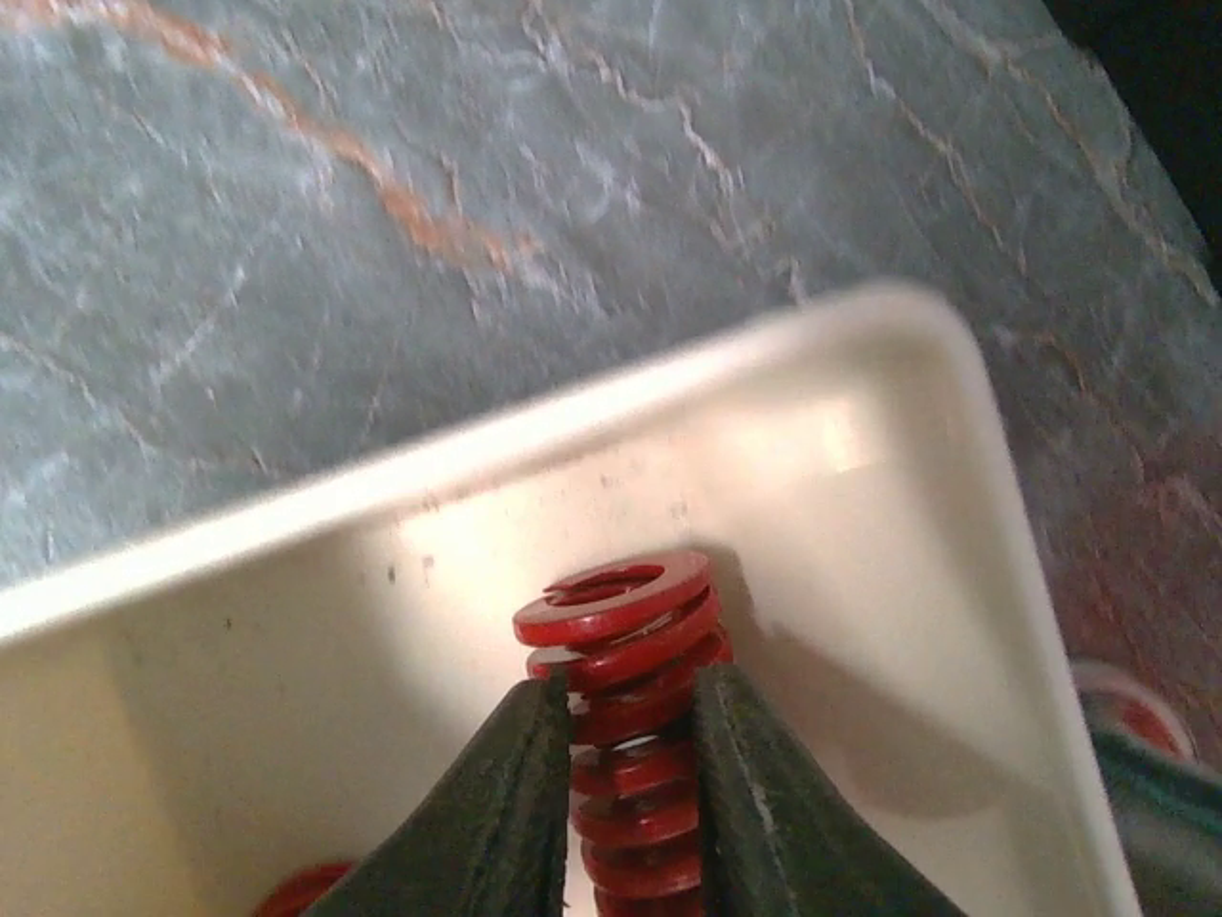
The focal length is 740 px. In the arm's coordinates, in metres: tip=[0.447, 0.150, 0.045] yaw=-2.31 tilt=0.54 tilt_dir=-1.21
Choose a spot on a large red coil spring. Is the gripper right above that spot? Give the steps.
Large red coil spring: at (631, 629)
Where the gripper would land: (612, 711)
Error right in the image ≈ 0.003 m
Error up in the image ≈ 0.010 m
Image right, in the arm's axes = (cos(yaw), sin(yaw)) = (cos(-2.31), sin(-2.31)) = (-0.674, -0.739)
Image up, in the arm's axes = (-sin(yaw), cos(yaw)) = (0.739, -0.674)
Move = error right * image right + error up * image up = 0.003 * (-0.674, -0.739) + 0.010 * (0.739, -0.674) = (0.005, -0.009) m
Goal = tip + move = (0.447, 0.150) + (0.005, -0.009) = (0.452, 0.141) m
Length of the move = sqrt(0.005^2 + (-0.009)^2) = 0.010 m
Lined up (within 0.02 m)? 0.010 < 0.02, so yes
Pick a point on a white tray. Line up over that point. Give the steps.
White tray: at (273, 669)
Where the gripper would land: (612, 711)
Error right in the image ≈ -0.046 m
Error up in the image ≈ 0.000 m
Image right, in the arm's axes = (cos(yaw), sin(yaw)) = (cos(-2.31), sin(-2.31)) = (-0.674, -0.739)
Image up, in the arm's axes = (-sin(yaw), cos(yaw)) = (0.739, -0.674)
Move = error right * image right + error up * image up = -0.046 * (-0.674, -0.739) + 0.000 * (0.739, -0.674) = (0.031, 0.034) m
Goal = tip + move = (0.447, 0.150) + (0.031, 0.034) = (0.478, 0.184) m
Length of the move = sqrt(0.031^2 + 0.034^2) = 0.046 m
Lined up already (within 0.02 m)? 0.046 >= 0.02, so no
